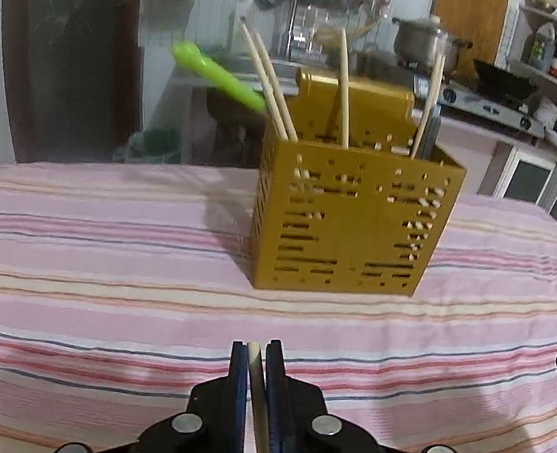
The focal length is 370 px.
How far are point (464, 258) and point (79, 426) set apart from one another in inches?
15.77

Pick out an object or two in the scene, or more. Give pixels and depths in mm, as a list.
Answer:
- green utensil (217, 76): 247 mm
- table (17, 271): 254 mm
- gold holder (351, 223): 273 mm

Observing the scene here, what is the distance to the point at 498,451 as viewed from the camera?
0.636ft

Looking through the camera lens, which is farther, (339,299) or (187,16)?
(187,16)

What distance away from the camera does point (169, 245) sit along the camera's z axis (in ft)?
1.040

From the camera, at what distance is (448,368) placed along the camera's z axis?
0.833 feet

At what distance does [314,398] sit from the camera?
8.3cm

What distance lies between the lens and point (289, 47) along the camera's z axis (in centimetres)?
132.2

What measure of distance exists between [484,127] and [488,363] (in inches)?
43.57

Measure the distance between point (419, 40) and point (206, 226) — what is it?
1.130m

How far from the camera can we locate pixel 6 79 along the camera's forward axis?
121.1 centimetres

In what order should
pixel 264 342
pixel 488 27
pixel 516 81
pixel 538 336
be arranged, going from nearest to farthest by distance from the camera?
pixel 264 342
pixel 538 336
pixel 516 81
pixel 488 27

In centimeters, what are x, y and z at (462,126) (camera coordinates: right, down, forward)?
(60.4, -33.8, 107.4)

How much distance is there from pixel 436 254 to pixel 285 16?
4.008 feet

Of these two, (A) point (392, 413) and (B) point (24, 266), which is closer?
(A) point (392, 413)

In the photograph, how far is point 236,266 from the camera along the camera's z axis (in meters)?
0.313

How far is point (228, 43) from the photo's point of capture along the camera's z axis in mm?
1339

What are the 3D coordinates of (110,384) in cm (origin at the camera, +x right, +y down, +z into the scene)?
(-10.6, 9.8, 19.9)
